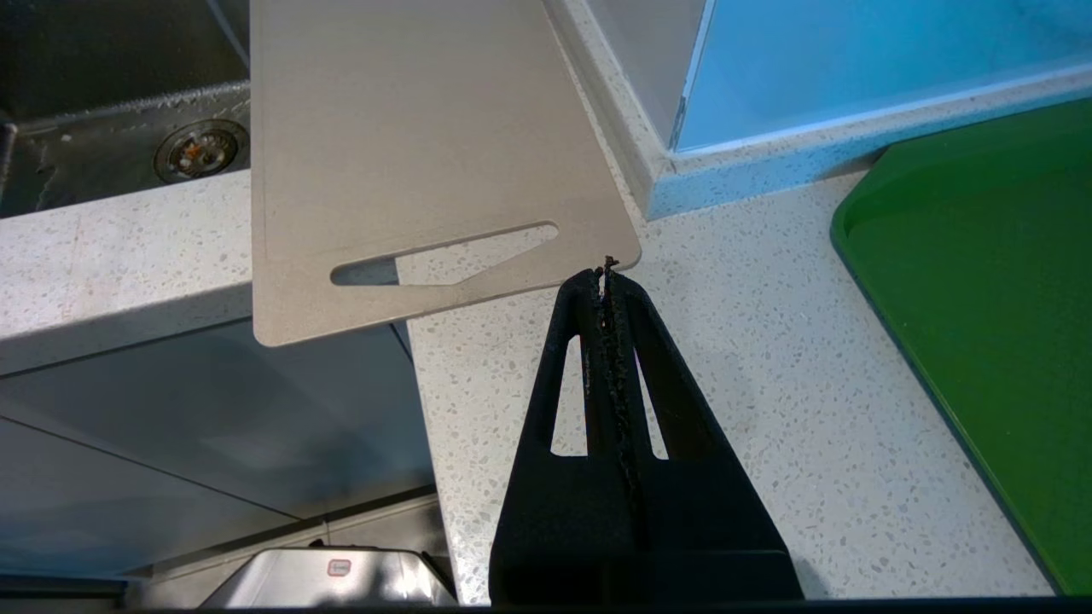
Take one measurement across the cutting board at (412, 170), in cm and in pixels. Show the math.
Real size: about 25.5 cm
Edge pixels: (252, 172), (608, 168)
Apparent size = sqrt((608 - 252)^2 + (172 - 168)^2) = 356 px
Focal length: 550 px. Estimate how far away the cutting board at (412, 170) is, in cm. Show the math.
Depth = focal length * real size / apparent size = 550 * 25.5 / 356 = 39.4 cm
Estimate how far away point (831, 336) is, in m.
0.34
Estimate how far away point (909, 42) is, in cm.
31.8
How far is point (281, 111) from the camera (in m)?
0.42
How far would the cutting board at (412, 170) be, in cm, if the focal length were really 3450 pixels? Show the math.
Depth = focal length * real size / apparent size = 3450 * 25.5 / 356 = 247.1 cm
